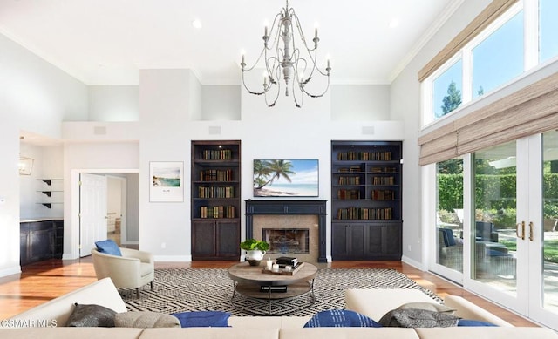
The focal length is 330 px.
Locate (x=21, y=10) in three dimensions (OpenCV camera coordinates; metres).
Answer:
(-3.87, -2.39, 4.95)

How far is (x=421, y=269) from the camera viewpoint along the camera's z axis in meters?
6.01

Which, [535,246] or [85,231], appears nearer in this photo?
[535,246]

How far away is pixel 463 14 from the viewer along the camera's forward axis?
4699mm

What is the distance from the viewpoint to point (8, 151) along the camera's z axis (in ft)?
18.9

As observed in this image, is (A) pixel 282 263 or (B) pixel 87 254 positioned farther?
(B) pixel 87 254

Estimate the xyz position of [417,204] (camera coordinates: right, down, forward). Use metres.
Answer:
(2.63, 0.66, 6.27)

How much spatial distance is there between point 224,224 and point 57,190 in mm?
4045

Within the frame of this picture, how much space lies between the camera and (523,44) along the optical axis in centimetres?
359

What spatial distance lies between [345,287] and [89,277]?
423cm

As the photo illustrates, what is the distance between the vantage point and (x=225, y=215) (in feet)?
23.5

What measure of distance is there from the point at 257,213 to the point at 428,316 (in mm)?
5276

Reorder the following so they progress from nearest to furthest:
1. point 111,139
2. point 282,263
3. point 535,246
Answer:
point 535,246 < point 282,263 < point 111,139

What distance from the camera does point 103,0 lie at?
15.4 feet

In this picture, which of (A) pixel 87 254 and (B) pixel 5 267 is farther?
(A) pixel 87 254

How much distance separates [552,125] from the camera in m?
3.05

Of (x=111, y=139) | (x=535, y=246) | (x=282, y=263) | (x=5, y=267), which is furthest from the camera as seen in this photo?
(x=111, y=139)

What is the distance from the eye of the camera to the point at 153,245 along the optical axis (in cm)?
688

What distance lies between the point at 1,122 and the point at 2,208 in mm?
1475

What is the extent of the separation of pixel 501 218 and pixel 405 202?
9.47 ft

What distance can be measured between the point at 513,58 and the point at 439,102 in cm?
187

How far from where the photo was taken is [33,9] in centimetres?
493

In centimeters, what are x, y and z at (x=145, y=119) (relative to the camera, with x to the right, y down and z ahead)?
(-281, -104, 694)
